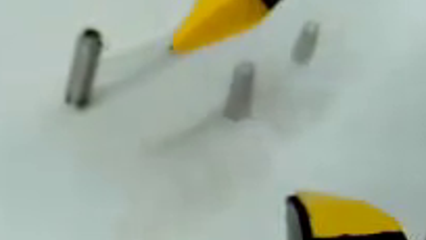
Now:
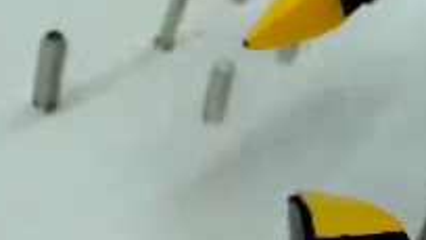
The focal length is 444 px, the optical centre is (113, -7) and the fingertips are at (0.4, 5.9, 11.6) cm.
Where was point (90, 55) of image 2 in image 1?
[118, 53]
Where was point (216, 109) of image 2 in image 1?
[238, 108]
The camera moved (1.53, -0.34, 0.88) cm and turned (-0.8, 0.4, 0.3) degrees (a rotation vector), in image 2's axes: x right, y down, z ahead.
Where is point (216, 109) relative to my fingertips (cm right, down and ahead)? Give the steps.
Same point in image 1: (238, 108)
Lens distortion: too large to triangulate
Depth by eye ≈ 28.6 cm
Right of the camera ≈ 6.9 cm
Down from the camera ≈ 7.8 cm
From the fingertips = (right, down, depth) - fingertips = (6.9, 7.8, 28.6) - (0.4, 5.9, 11.6) = (6.5, 1.9, 17.0) cm
If I closed now, would that point be between the fingertips? no
